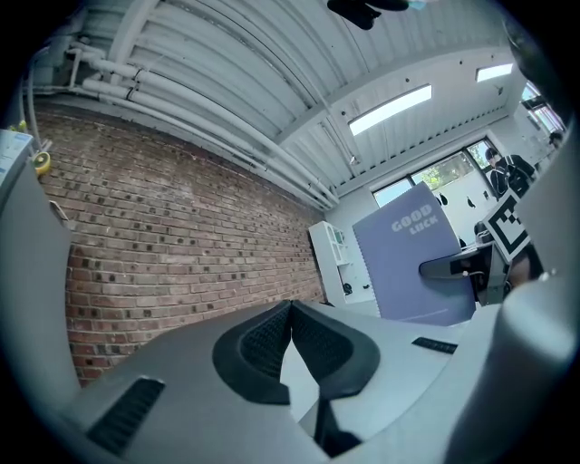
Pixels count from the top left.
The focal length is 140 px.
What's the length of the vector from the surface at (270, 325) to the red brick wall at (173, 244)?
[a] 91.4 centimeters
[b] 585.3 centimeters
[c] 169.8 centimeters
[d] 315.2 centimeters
a
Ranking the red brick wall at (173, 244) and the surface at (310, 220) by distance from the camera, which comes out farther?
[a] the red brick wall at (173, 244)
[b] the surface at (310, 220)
b
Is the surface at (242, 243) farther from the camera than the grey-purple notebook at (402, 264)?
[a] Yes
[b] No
a
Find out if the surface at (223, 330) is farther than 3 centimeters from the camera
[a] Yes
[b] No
a
